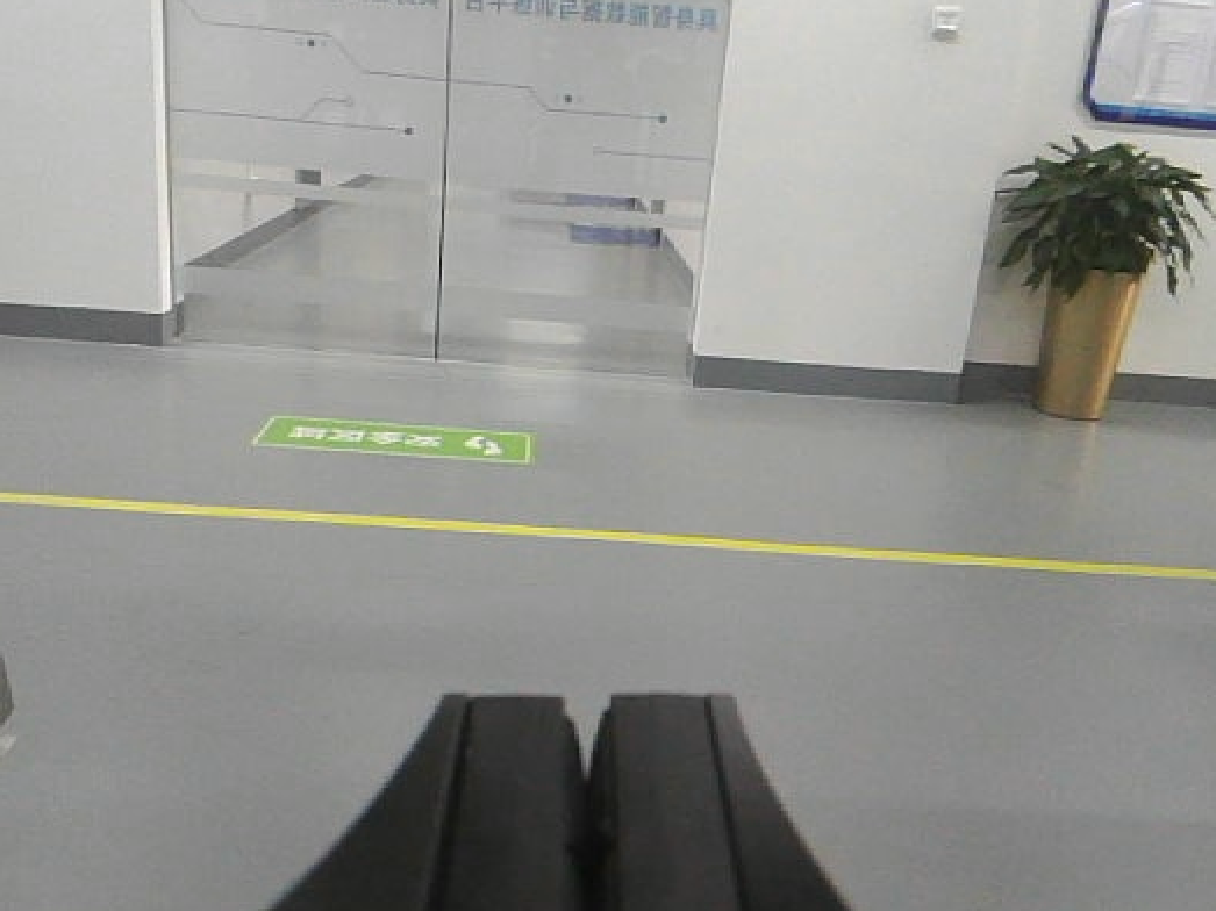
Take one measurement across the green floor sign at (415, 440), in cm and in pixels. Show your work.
True size ≈ 75.6 cm
Edges: (262, 429), (533, 450)
Apparent size = sqrt((533 - 262)^2 + (450 - 429)^2) = 272 px
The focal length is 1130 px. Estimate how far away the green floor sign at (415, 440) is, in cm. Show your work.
Depth = focal length * true size / apparent size = 1130 * 75.6 / 272 = 314.1 cm
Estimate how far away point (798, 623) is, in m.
2.279
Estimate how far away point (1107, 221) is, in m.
3.725
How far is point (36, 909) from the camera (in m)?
1.374
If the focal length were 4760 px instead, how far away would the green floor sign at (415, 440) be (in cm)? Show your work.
Depth = focal length * true size / apparent size = 4760 * 75.6 / 272 = 1323.0 cm
